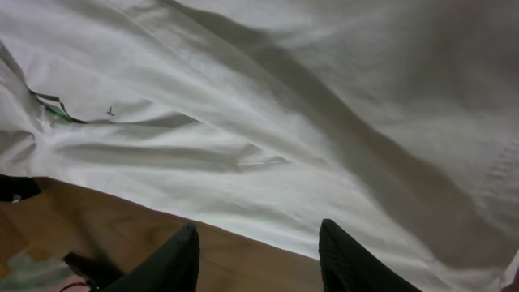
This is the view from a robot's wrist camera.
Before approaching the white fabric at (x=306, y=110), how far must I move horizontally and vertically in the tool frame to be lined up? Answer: right by 0.030 meters; up by 0.023 meters
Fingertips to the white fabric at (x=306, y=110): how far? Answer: 0.092 meters
